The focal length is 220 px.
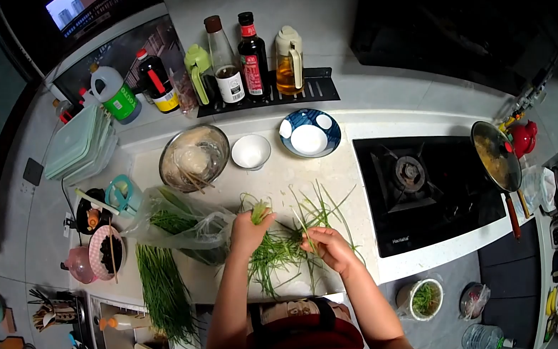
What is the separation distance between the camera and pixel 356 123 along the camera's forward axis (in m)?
0.796

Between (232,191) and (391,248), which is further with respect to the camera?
(232,191)

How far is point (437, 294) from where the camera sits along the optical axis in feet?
3.208

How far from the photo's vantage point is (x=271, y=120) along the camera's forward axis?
0.776 metres

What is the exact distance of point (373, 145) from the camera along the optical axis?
752 mm

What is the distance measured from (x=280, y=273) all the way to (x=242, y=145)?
0.425m

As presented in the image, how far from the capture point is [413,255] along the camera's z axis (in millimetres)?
592

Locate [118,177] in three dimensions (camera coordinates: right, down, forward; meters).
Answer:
(-0.631, 0.002, 0.698)

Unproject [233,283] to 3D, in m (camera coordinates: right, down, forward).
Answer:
(-0.084, 0.200, 0.363)

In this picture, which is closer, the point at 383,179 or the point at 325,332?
the point at 325,332

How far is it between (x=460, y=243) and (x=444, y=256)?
0.350 ft

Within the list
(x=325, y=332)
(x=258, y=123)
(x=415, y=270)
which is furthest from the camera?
(x=258, y=123)

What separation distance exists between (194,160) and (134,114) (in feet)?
1.141

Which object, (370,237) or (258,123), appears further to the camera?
(258,123)

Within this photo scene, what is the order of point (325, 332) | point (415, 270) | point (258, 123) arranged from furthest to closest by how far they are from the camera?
point (258, 123) → point (415, 270) → point (325, 332)

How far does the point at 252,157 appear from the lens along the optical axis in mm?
744

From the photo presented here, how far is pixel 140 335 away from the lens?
646mm

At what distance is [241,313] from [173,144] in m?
0.639

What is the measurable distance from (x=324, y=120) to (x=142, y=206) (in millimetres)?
658

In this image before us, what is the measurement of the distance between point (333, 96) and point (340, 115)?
0.207 m

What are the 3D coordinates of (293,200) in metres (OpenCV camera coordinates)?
(0.045, 0.081, 0.699)

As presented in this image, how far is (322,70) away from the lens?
600 millimetres

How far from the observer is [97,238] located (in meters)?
0.592
